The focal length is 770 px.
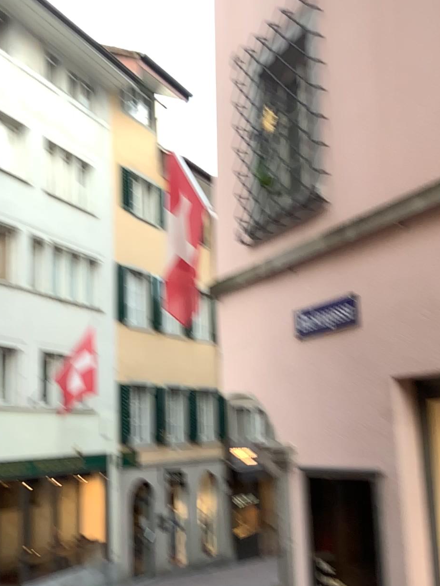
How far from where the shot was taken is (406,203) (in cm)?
462

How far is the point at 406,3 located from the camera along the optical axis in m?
4.82

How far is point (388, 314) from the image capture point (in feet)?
15.7

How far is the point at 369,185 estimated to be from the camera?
5.00 meters
